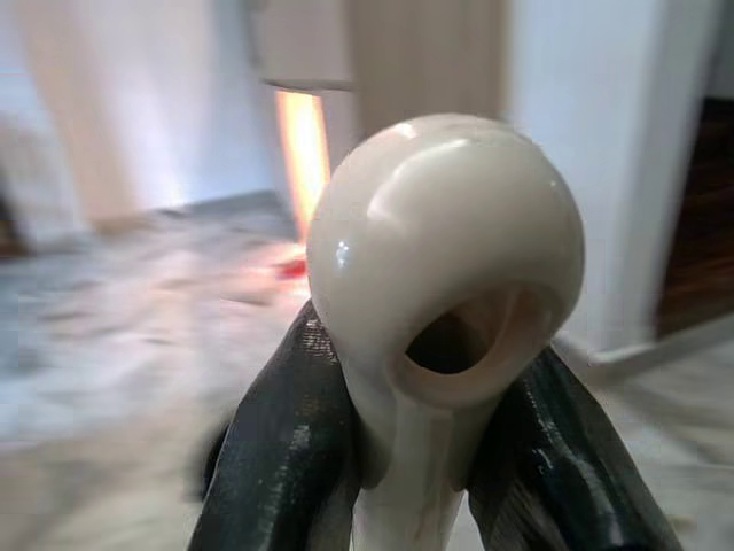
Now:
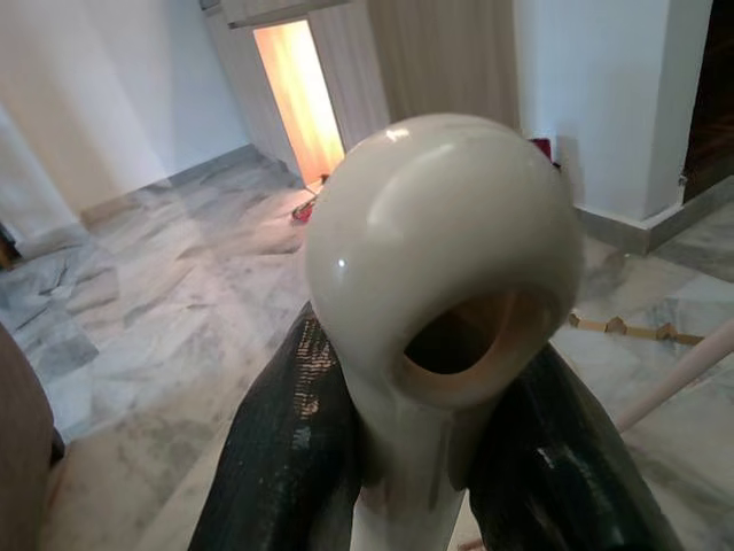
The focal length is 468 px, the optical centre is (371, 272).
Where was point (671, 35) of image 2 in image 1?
[641, 178]
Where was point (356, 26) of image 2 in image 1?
[349, 110]
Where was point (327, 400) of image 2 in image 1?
on the gripper
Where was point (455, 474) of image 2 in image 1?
on the gripper
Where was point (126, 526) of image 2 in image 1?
out of view
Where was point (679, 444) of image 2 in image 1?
out of view
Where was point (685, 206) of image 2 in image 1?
[654, 346]
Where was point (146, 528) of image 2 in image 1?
out of view
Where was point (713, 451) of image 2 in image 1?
out of view
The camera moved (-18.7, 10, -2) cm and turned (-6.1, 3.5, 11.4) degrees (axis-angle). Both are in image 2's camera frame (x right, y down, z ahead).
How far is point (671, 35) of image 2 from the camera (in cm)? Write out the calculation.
Same point in image 1: (641, 178)
Lens distortion: small
Without the rotation = (641, 178) rotated by (6.1, -3.5, -11.4) degrees = (584, 80)
Shift in x = 584 - 671 = -87 px
Pixels from centre = 584 - 371 = 213 px
Depth = (focal length * move right - pixels from centre * move ahead) / shift = (468 * (-18.7) - 213 * (-2)) / (-87) = (-8751.6 - (-426)) / (-87) = -8325.6 / (-87) = 95.7 cm
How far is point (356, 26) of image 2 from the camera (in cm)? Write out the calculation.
Same point in image 1: (349, 110)
Lens distortion: small
Without the rotation = (349, 110) rotated by (6.1, -3.5, -11.4) degrees = (280, 62)
Shift in x = 280 - 356 = -76 px
Pixels from centre = 280 - 371 = -91 px
Depth = (focal length * move right - pixels from centre * move ahead) / shift = (468 * (-18.7) - (-91) * (-2)) / (-76) = (-8751.6 - 182) / (-76) = -8933.6 / (-76) = 117.5 cm
